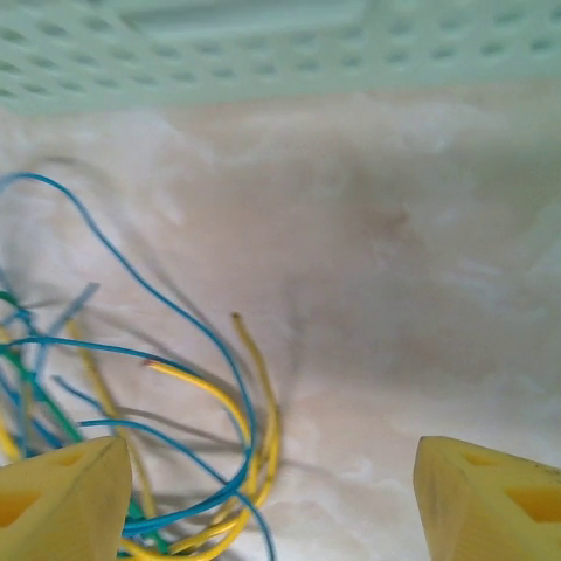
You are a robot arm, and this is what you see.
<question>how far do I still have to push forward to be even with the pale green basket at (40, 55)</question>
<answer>About 0.101 metres.</answer>
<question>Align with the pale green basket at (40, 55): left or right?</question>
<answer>Easy: left.</answer>
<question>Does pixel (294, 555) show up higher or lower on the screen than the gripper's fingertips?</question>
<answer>In the picture, pixel (294, 555) appears lower than the gripper's fingertips.</answer>
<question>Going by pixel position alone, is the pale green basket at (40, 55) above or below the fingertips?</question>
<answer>The pale green basket at (40, 55) appears above the fingertips in the photo.</answer>
